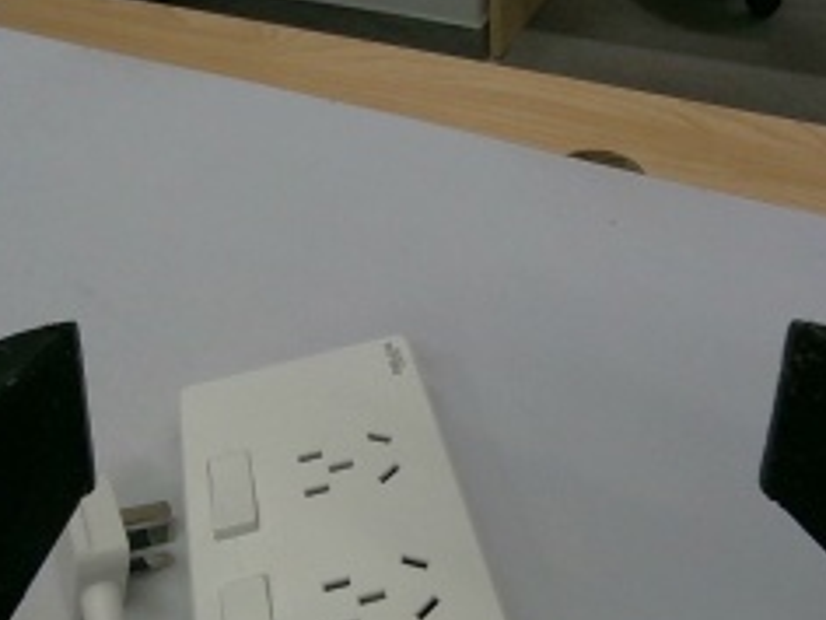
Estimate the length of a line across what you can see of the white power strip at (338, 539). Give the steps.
Real size ≈ 8.4 cm
Edges: (191, 552), (470, 528)
Size in pixels = √((470 - 191)² + (552 - 528)²) = 280 px
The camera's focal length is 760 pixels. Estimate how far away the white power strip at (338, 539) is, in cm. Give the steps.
Depth = focal length · real size / size in pixels = 760 · 8.4 / 280 = 22.8 cm
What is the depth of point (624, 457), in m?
0.26
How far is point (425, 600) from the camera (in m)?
0.21
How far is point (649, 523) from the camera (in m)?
0.24
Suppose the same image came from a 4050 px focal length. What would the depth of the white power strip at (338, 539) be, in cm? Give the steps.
Depth = focal length · real size / size in pixels = 4050 · 8.4 / 280 = 121.5 cm
